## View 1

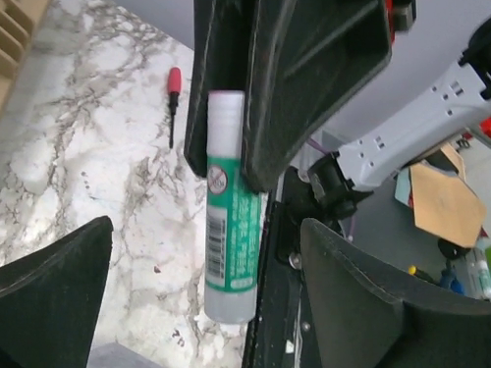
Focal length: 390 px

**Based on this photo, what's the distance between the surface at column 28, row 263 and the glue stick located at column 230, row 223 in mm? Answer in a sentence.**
The 3D distance between the surface at column 28, row 263 and the glue stick located at column 230, row 223 comes to 60 millimetres.

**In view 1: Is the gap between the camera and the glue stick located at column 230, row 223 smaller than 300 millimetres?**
Yes

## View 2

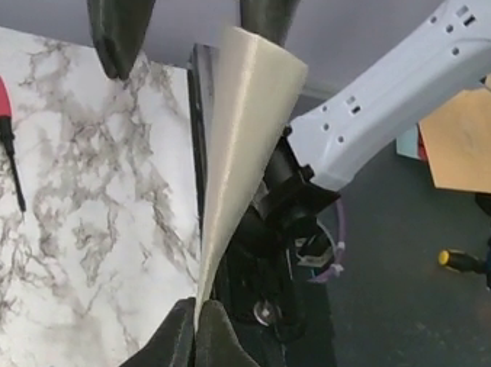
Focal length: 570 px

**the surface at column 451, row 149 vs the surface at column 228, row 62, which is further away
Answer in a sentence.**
From the camera's viewpoint, the farther of the surface at column 451, row 149 and the surface at column 228, row 62 is the surface at column 451, row 149.

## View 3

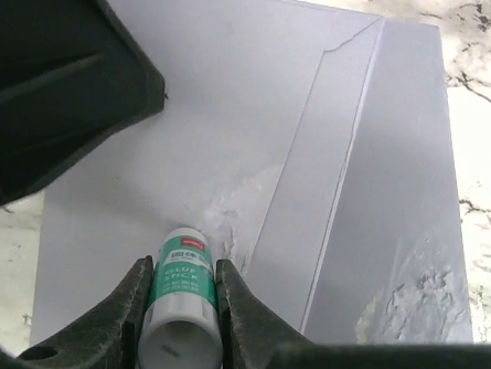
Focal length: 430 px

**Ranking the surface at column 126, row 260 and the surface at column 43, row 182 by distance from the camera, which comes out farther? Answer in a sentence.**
Given the surface at column 126, row 260 and the surface at column 43, row 182, the farther one from the lens is the surface at column 126, row 260.

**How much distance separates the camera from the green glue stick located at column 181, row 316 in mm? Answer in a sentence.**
By my estimate, the green glue stick located at column 181, row 316 is 96 millimetres from the camera.

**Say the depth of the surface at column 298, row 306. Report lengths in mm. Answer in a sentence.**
The surface at column 298, row 306 sits 171 millimetres from the camera.

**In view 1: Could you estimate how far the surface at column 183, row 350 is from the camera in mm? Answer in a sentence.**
Measured from the camera, the surface at column 183, row 350 is 446 millimetres away.

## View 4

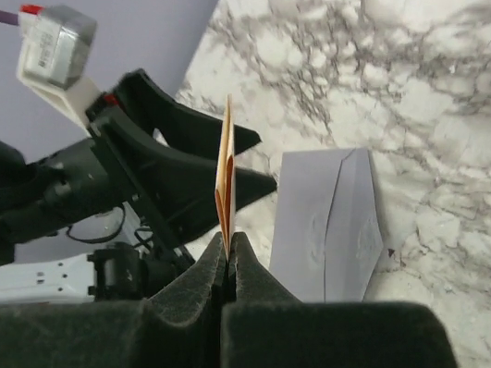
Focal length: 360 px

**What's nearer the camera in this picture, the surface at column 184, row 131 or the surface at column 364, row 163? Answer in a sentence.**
Comparing the surface at column 184, row 131 and the surface at column 364, row 163, the smaller distance from the camera belongs to the surface at column 184, row 131.

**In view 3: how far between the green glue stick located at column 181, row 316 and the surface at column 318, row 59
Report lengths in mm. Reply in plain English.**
Straight-line distance, the green glue stick located at column 181, row 316 to the surface at column 318, row 59: 104 millimetres.

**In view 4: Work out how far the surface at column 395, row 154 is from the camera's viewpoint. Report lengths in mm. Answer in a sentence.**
The surface at column 395, row 154 lies at roughly 393 millimetres from the camera.

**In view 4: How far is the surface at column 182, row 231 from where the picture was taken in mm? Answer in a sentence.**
In camera coordinates, the surface at column 182, row 231 has a depth of 251 millimetres.

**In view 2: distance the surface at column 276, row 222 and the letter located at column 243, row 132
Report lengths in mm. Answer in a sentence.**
From the surface at column 276, row 222 to the letter located at column 243, row 132 it is 428 millimetres.

